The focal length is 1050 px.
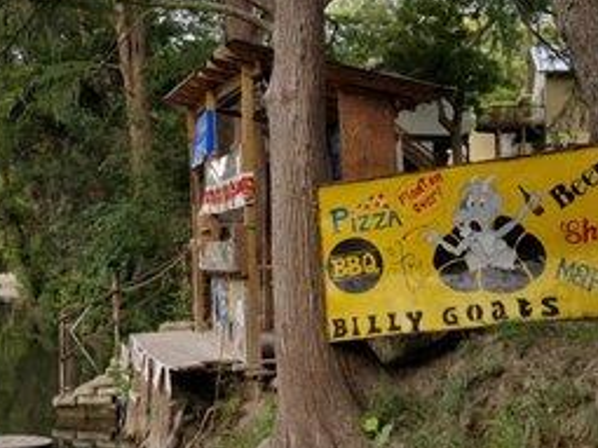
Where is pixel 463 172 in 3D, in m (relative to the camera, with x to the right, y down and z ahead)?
(1.37, -0.43, 8.75)

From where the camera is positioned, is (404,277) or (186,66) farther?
(186,66)

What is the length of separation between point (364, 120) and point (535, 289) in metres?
4.41

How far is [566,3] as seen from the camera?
8.96 metres

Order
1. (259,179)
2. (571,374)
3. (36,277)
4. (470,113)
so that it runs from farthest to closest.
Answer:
(36,277) > (470,113) > (259,179) > (571,374)

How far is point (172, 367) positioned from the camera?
12855mm

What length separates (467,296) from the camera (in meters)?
8.65

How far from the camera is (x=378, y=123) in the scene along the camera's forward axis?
489 inches

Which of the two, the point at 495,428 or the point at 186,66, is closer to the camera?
the point at 495,428

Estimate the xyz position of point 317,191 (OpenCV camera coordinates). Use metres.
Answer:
(0.17, -0.30, 9.46)

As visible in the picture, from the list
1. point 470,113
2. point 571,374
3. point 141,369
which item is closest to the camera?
point 571,374

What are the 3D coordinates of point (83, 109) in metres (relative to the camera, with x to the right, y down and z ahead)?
(-5.08, -2.71, 24.56)

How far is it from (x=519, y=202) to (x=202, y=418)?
652 centimetres

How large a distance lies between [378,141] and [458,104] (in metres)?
8.97

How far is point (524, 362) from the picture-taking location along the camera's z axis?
25.8 feet

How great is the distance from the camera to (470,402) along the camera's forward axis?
26.1ft

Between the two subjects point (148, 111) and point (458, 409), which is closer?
point (458, 409)

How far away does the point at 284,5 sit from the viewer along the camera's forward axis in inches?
389

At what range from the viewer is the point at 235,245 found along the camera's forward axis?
12506 mm

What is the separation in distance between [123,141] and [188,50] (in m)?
2.68

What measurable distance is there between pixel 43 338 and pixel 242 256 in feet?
74.7

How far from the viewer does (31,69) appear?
21.2m

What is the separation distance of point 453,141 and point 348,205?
12488 mm
